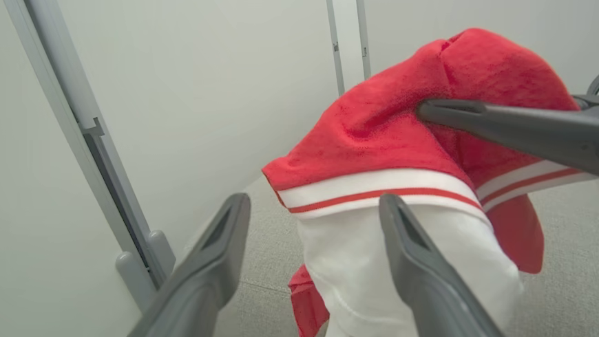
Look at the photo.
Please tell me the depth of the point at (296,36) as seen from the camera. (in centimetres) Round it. roughly 119 cm
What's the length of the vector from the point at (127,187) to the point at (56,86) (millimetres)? roughly 219 mm
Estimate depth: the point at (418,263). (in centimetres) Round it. roughly 7 cm
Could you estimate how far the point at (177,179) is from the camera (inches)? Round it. roughly 32 in
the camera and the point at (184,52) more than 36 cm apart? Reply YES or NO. YES
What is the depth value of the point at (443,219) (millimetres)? roughly 135 mm
